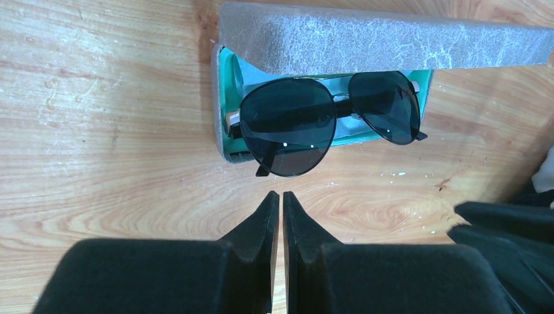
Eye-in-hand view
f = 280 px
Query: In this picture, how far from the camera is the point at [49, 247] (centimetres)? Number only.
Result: 15.4
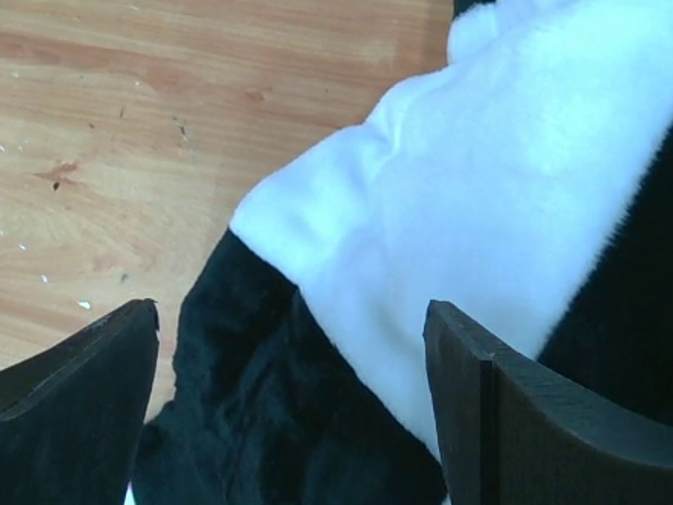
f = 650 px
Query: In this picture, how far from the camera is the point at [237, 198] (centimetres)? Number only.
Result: 33.5
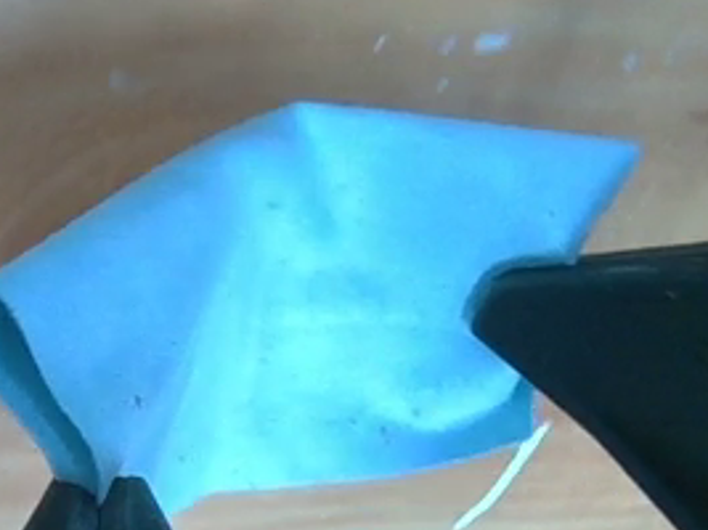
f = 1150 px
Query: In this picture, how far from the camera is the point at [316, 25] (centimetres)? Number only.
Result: 21.7
